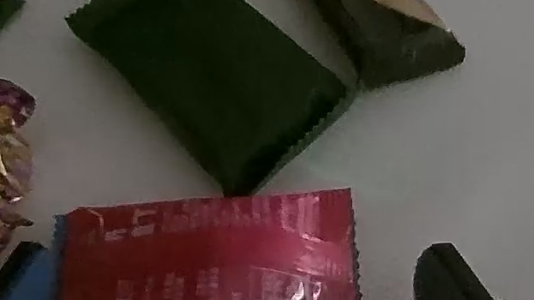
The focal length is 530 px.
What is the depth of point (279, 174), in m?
0.148
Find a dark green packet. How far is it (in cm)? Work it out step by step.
Position in the image: (233, 87)
Edges: (155, 112), (259, 13)
Size in the image = √((259 − 155)² + (112 − 13)²) = 144 px
Physical size ≈ 4.5 cm
Depth = focal length × physical size / size in the image = 530 × 4.5 / 144 = 16.6 cm
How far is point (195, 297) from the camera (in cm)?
10.4
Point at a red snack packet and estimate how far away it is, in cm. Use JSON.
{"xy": [162, 285], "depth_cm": 10.7}
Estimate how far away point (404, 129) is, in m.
0.153
